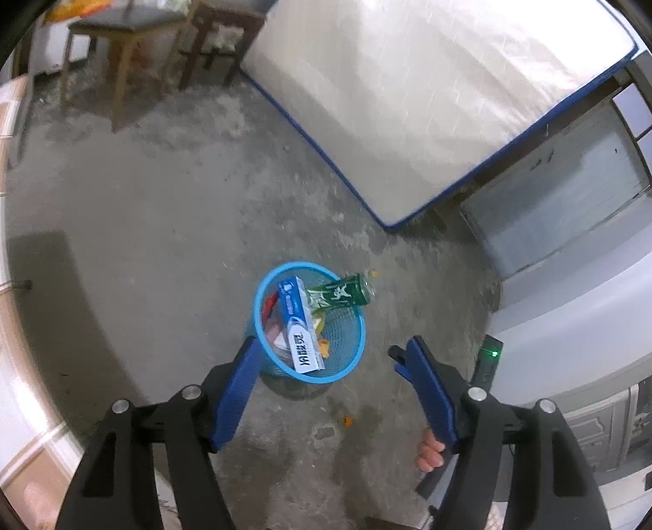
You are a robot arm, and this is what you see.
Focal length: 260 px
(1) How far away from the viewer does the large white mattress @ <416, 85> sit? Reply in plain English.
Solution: Measured from the camera, the large white mattress @ <416, 85> is 0.828 metres away.
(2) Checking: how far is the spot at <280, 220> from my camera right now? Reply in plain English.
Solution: The spot at <280, 220> is at a depth of 0.868 metres.
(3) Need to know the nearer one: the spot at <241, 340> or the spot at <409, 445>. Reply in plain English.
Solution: Weighing the spot at <241, 340> against the spot at <409, 445> for camera distance, the nearer is the spot at <241, 340>.
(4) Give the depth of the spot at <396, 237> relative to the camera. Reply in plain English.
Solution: The distance between the lens and the spot at <396, 237> is 1.223 metres.
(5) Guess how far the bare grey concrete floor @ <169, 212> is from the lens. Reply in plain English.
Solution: The bare grey concrete floor @ <169, 212> has a depth from the camera of 0.645 metres.
